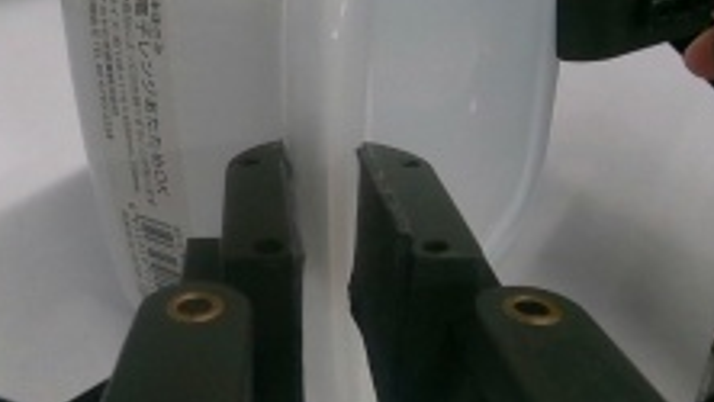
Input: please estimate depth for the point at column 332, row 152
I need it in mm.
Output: 121 mm
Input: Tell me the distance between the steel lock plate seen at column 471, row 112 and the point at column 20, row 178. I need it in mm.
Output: Steel lock plate not visible
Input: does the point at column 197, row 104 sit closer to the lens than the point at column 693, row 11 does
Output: Yes
